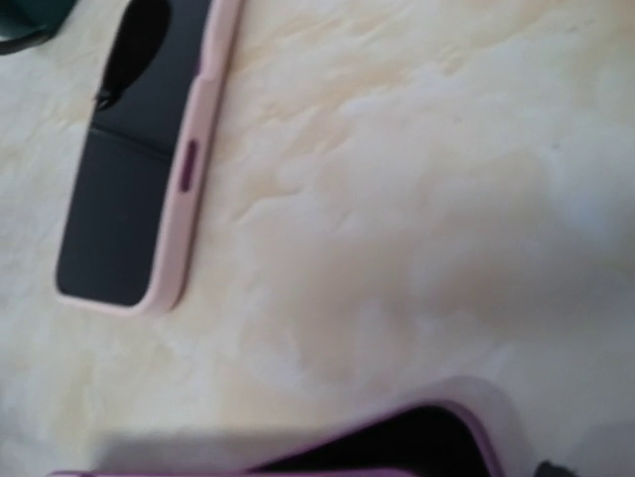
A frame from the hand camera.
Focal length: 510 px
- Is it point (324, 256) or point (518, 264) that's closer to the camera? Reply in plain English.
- Point (518, 264), I think.
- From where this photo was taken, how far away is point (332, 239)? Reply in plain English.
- Approximately 5.5 inches.
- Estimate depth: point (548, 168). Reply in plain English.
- Around 4.4 inches.
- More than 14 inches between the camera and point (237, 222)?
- nope
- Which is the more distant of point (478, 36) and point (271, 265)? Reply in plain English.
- My answer is point (271, 265).
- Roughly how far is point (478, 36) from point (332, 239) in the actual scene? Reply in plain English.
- About 2.7 inches, straight-line.
